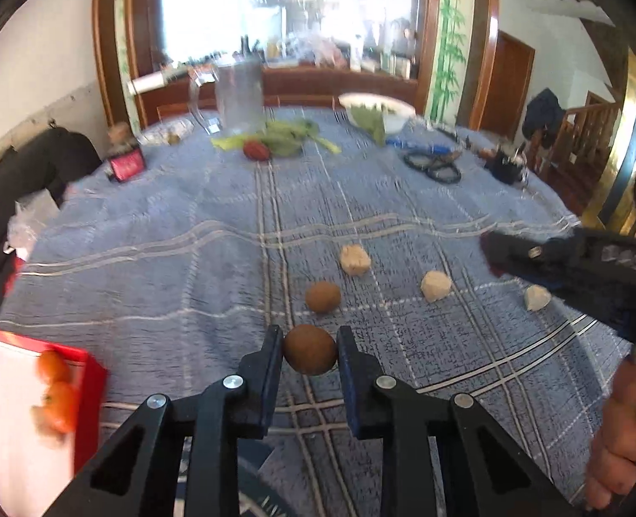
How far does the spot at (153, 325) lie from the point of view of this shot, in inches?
6.2 inches
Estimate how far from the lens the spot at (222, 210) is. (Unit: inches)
10.0 inches
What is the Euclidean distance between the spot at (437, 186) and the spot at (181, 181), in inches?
13.5 inches
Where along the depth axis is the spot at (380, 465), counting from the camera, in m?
0.106 meters
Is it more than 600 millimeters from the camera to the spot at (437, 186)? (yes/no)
no
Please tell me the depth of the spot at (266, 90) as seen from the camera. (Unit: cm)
78.0 centimeters
